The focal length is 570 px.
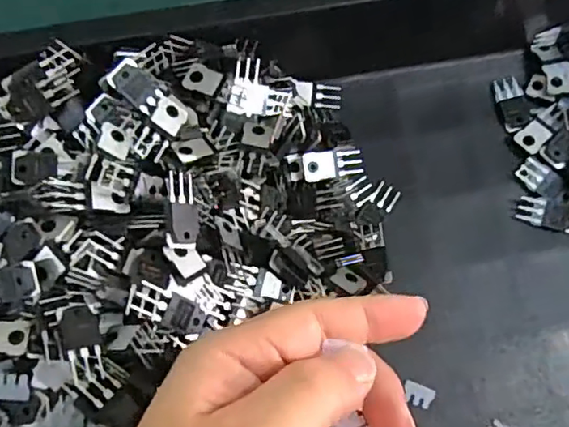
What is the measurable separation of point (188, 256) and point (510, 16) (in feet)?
0.840

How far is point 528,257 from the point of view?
319 millimetres

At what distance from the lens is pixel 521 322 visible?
12.13 inches

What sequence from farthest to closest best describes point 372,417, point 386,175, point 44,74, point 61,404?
1. point 386,175
2. point 44,74
3. point 61,404
4. point 372,417

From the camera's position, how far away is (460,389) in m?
0.299

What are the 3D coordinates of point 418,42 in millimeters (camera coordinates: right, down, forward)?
(89, -113, 376)

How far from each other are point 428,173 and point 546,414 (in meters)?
0.142

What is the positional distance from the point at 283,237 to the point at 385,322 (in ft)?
0.281

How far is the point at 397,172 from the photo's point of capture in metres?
0.331

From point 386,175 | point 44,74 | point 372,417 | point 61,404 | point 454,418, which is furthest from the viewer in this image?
point 386,175

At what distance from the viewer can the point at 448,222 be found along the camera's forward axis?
32.5 centimetres

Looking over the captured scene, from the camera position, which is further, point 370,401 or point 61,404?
point 61,404

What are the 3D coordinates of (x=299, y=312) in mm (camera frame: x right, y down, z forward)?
(5, 34, 199)

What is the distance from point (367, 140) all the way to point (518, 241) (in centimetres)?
10.3

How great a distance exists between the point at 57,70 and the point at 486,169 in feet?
0.786

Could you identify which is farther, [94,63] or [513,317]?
[513,317]

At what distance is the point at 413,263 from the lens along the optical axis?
316 millimetres

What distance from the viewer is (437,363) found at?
0.303 m

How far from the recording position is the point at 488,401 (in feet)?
0.974

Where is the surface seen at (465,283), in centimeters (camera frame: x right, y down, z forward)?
(10.1, 3.9, 31.6)

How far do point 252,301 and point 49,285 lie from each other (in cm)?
9.1

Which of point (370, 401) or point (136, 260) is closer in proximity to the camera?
point (370, 401)

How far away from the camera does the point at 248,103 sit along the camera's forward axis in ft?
0.974
